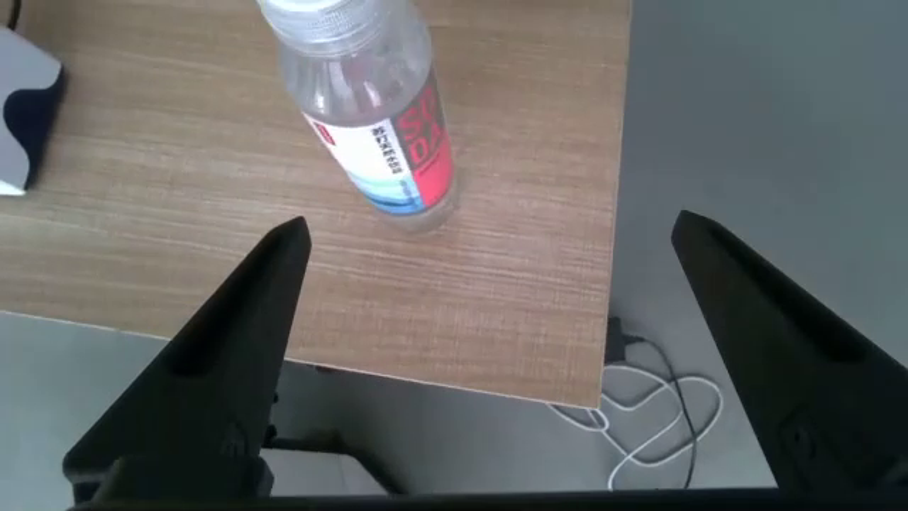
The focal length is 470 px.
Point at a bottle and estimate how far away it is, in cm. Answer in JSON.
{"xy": [355, 43], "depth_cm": 15.1}
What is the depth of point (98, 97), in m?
0.356
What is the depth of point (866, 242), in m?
1.017
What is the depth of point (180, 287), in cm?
31.0
